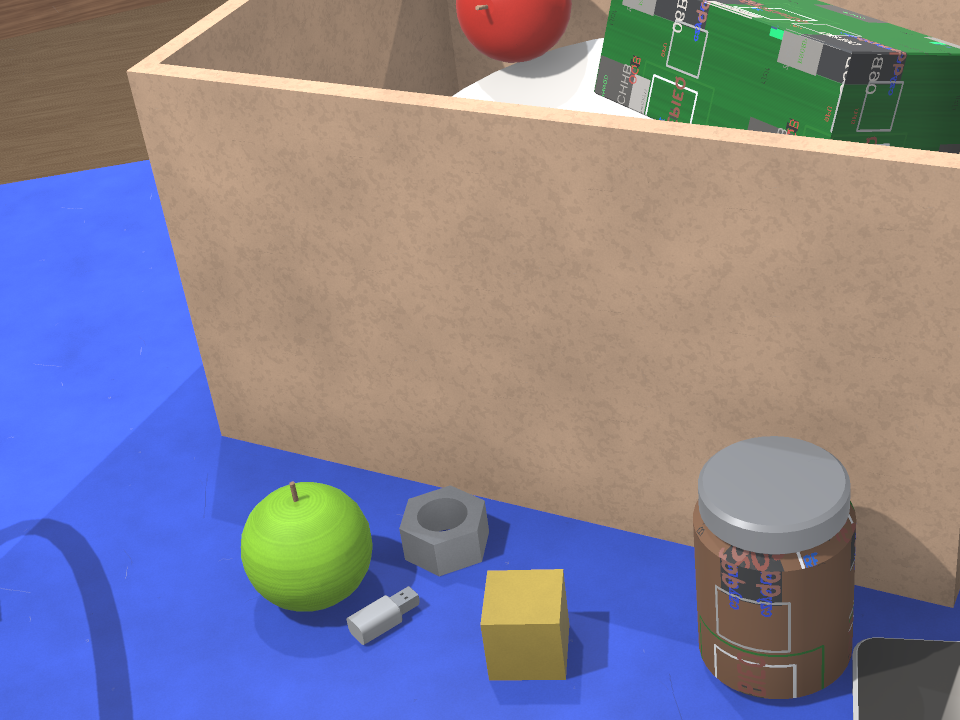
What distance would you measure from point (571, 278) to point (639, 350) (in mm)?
45

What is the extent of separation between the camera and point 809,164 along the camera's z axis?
60.4 cm

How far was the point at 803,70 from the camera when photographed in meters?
0.671

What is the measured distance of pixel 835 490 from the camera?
0.621 metres

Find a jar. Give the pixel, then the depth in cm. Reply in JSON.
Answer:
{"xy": [775, 567], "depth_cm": 61.5}

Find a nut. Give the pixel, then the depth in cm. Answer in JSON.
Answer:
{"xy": [439, 543], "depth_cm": 74.0}

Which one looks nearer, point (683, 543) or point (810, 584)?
point (810, 584)

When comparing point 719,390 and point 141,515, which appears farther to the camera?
point 141,515

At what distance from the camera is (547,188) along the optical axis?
668 millimetres

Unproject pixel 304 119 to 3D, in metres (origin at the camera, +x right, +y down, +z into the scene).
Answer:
(-0.080, -0.109, 0.708)

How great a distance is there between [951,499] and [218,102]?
1.229ft

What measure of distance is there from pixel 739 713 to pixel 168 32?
299.0 centimetres

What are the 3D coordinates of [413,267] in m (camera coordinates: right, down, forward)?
(-0.031, -0.043, 0.729)

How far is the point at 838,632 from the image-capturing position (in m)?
0.646

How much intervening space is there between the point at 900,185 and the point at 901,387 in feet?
0.309

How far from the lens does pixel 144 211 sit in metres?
1.098

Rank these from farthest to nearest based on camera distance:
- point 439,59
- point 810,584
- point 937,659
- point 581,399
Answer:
1. point 439,59
2. point 581,399
3. point 937,659
4. point 810,584

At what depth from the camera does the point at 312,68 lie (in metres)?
0.864

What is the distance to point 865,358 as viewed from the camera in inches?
25.29
